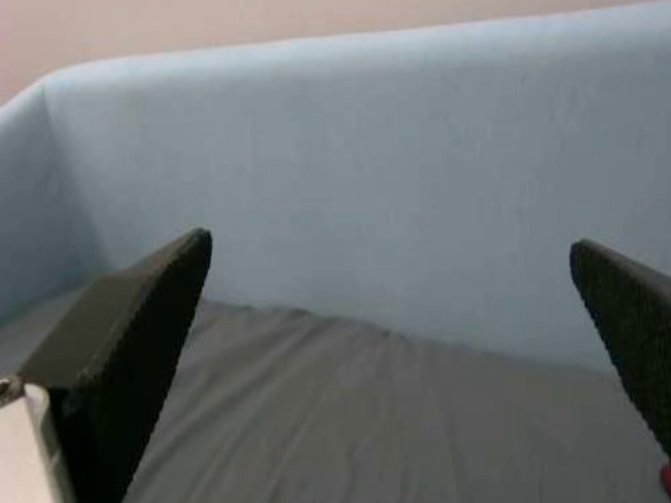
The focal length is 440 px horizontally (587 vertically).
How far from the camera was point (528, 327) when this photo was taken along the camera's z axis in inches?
26.06

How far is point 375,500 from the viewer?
431 millimetres

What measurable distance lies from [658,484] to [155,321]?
503 mm

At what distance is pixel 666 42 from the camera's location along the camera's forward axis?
50.2cm

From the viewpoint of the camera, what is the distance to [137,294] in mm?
94

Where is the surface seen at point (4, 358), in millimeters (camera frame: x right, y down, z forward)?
(-544, 132, 731)

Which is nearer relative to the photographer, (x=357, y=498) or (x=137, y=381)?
(x=137, y=381)

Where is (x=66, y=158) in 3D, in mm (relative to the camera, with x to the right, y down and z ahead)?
(-567, -147, 932)

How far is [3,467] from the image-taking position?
6.4 centimetres

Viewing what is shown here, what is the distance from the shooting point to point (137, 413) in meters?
0.089

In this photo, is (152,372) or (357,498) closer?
(152,372)

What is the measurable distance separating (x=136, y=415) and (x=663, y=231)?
661 mm

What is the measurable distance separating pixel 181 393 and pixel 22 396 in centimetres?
54.5

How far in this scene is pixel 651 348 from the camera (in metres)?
0.091

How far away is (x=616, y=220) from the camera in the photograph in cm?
57.2

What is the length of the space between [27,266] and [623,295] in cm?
104.4

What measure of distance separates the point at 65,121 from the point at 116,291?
96.8cm

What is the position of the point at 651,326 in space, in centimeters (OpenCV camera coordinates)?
(6.8, 1.2, 9.1)

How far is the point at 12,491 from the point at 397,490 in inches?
16.54

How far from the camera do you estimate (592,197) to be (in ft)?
1.891
